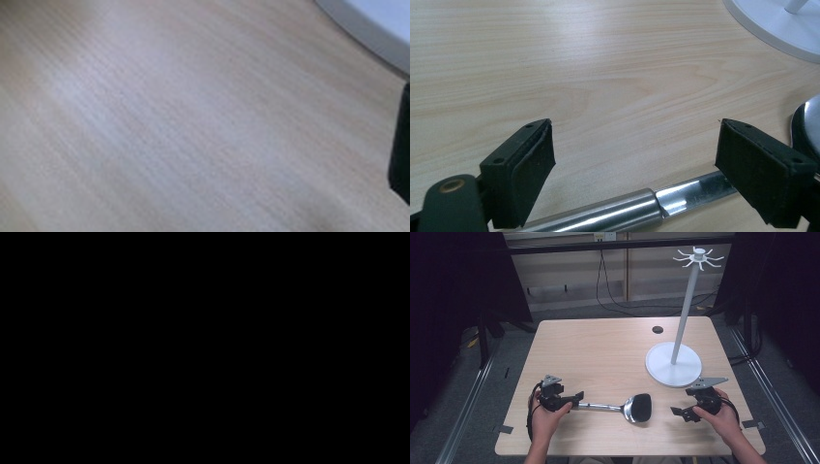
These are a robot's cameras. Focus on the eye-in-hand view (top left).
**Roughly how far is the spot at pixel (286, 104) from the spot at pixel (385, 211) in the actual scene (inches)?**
1.6 in.

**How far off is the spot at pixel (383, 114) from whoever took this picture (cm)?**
15.2 cm.

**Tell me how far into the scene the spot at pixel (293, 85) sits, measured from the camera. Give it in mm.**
156 mm.

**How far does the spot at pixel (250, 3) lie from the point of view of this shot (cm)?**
16.8 cm.

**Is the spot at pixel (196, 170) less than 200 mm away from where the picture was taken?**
Yes.

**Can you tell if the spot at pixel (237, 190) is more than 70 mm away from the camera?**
Yes.

